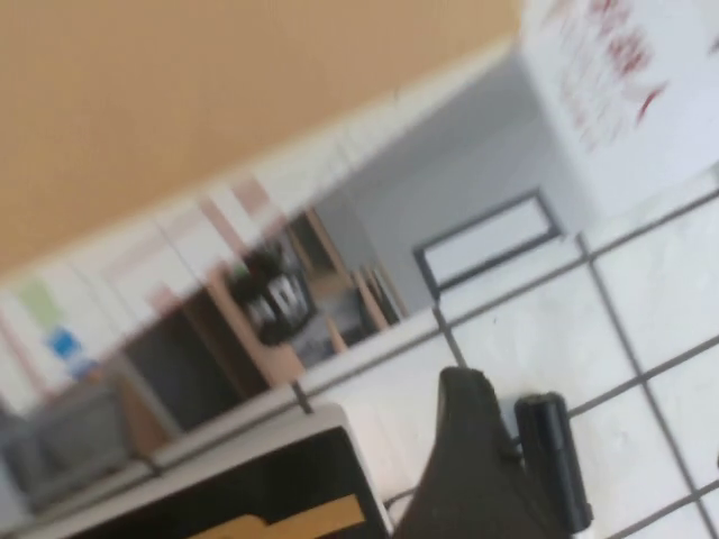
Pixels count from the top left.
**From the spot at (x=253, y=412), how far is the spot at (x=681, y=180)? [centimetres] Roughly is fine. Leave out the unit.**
15

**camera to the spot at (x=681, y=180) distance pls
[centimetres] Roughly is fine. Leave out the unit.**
21

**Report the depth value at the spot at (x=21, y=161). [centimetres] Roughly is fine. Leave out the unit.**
17

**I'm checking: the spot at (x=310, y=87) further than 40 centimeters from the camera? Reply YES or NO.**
NO

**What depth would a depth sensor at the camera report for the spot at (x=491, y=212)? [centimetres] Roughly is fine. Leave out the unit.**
20

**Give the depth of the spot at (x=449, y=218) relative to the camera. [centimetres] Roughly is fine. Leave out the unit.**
20

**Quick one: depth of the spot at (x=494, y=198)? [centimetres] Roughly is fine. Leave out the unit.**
20

